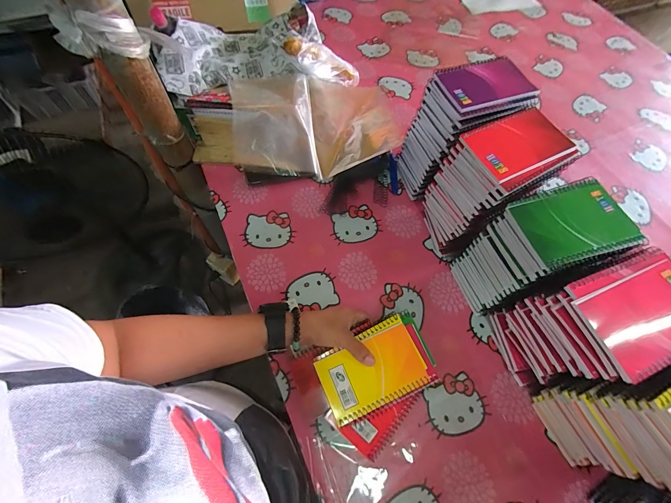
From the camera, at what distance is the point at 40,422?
0.532 feet

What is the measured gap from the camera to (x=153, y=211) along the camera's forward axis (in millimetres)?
1402

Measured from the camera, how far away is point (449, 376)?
17.86 inches

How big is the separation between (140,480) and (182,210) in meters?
1.41

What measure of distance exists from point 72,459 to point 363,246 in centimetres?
44.3

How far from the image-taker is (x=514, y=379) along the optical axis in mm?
454

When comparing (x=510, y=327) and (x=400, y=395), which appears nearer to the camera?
(x=400, y=395)

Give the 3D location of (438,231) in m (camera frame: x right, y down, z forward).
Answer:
(0.177, -0.034, 0.532)

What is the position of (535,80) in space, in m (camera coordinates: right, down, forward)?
(0.488, -0.417, 0.757)

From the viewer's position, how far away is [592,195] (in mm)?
376

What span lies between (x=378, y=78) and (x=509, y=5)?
53.1 centimetres

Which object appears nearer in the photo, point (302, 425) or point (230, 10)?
point (302, 425)

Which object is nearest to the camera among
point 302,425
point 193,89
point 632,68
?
point 302,425

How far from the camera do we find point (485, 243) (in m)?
0.44

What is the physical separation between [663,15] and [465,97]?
7.661 feet

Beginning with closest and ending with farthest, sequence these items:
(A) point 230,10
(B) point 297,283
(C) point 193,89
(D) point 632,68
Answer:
1. (B) point 297,283
2. (C) point 193,89
3. (A) point 230,10
4. (D) point 632,68

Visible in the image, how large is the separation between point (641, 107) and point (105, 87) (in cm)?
228.1

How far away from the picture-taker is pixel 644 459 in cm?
31.2

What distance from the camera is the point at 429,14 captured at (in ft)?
2.86

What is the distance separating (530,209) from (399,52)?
623mm

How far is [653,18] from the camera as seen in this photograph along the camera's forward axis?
1700 millimetres

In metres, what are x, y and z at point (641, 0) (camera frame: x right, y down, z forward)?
(1.599, -1.313, 1.626)

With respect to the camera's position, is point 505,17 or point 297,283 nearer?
point 297,283
